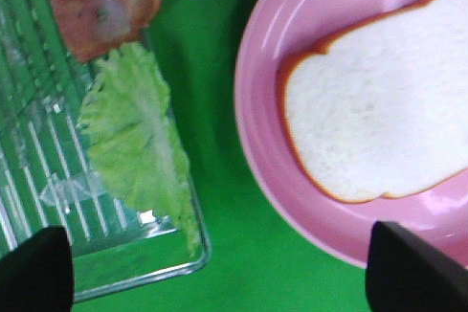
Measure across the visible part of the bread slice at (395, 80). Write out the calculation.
Real span ≈ 10.0 cm
Endpoints: (375, 17), (429, 187)
Span in pixels = √((429 − 375)² + (187 − 17)²) = 178 px
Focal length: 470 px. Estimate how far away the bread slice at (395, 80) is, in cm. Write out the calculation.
Depth = focal length × real span ÷ span in pixels = 470 × 10.0 ÷ 178 = 26.4 cm
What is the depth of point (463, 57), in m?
0.26
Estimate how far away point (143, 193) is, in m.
0.28
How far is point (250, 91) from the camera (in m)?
0.26
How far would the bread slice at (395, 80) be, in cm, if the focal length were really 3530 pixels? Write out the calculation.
Depth = focal length × real span ÷ span in pixels = 3530 × 10.0 ÷ 178 = 198.3 cm
